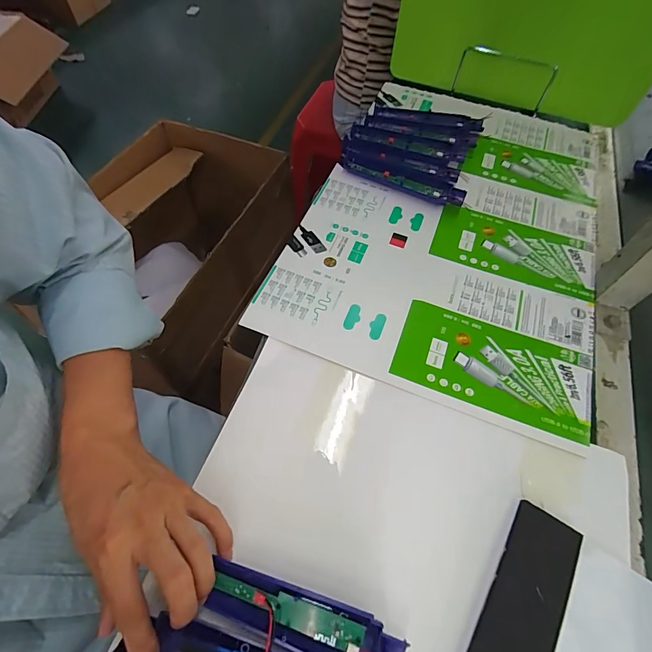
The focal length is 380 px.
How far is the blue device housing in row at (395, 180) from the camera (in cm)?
53.4
